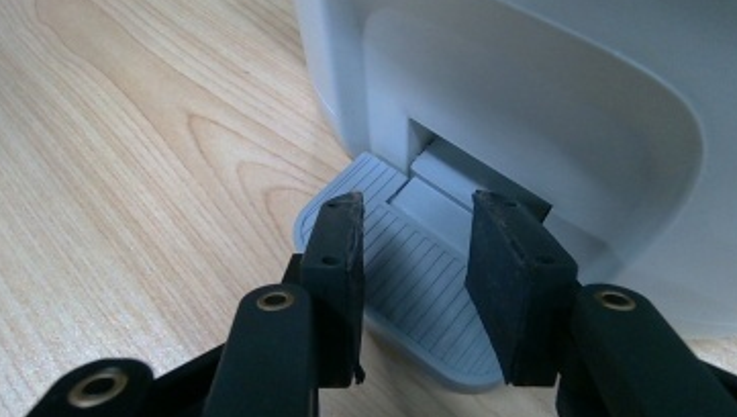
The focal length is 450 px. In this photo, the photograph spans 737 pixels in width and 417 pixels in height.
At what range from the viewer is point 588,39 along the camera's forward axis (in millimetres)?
62

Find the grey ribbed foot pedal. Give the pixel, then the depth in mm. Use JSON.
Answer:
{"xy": [409, 279], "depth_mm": 99}

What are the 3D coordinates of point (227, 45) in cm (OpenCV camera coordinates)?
(-5.6, -6.5, 18.0)

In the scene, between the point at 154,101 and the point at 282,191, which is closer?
the point at 282,191

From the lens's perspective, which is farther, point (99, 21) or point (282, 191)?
point (99, 21)

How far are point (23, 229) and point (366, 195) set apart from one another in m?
0.11

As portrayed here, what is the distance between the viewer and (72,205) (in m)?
0.14

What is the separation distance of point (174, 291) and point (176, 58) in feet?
0.33

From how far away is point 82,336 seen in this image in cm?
11.8

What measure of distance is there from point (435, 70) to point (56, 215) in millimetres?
124

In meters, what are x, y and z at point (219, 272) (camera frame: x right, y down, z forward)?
(-0.042, 0.018, 0.126)

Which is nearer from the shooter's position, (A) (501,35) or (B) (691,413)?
(B) (691,413)

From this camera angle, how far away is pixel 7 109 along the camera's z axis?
0.17 m

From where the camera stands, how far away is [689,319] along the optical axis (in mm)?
87

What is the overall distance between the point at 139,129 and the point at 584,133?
0.14 metres

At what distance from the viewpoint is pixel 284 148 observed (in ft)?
0.49

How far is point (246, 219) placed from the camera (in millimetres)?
135

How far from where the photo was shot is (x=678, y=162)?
6.6cm
